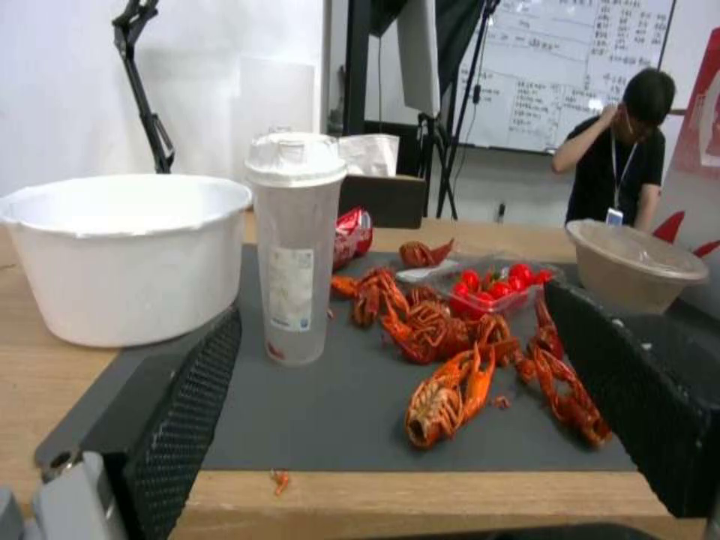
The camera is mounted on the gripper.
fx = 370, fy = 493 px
Input: how far is it the spot at pixel (480, 160) to the dented red soda can located at (350, 236)
Output: 2611mm.
Input: How much more distant than the white-lidded translucent cup located at (293, 247) is the spot at pixel (84, 49)?
Output: 421mm.
Input: Find out if the spot at pixel (325, 346) is farther than 500mm from the camera
Output: No.
Input: Calculate the distance from the white-lidded translucent cup located at (293, 247) to the spot at pixel (22, 450).
Output: 208mm.
Input: the depth at the spot at pixel (492, 133)?
Output: 2628mm.
Input: From the camera, how far is the spot at pixel (393, 352)?
Output: 366mm.
Input: How far does the camera sit from the dented red soda can located at (350, 236)?
Output: 545mm.
